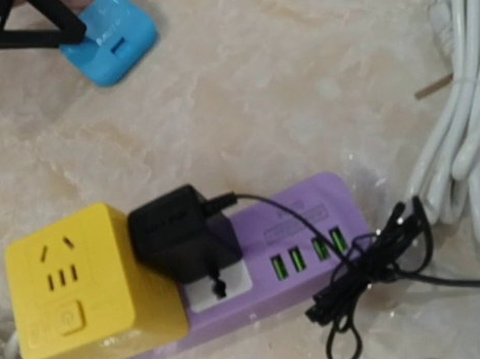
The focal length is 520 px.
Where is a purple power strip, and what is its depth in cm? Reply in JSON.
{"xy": [267, 232], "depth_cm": 25.5}
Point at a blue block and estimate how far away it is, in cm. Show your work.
Location: (121, 32)
Edge pixels: (79, 70), (137, 8)
Size in the image = sqrt((137 - 79)^2 + (70 - 8)^2) = 85 px
True size ≈ 6.4 cm
Distance = focal length * true size / size in the image = 520 * 6.4 / 85 = 39.2 cm
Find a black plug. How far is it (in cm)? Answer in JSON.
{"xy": [183, 237], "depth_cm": 22.0}
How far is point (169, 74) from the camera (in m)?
0.376
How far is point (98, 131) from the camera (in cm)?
37.7
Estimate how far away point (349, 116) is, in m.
0.302
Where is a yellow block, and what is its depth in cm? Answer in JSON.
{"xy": [91, 308], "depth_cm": 20.8}
